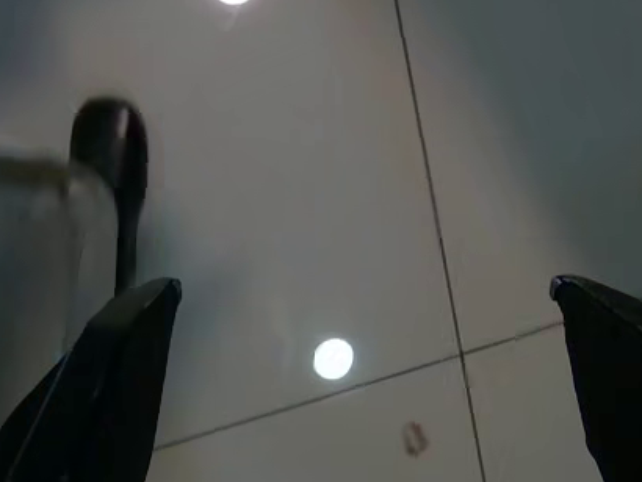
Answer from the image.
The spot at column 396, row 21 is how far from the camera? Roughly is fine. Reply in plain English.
Roughly 641 millimetres.
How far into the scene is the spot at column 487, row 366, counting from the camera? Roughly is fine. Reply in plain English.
Approximately 756 millimetres.
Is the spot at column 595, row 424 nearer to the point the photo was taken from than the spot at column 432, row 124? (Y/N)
Y
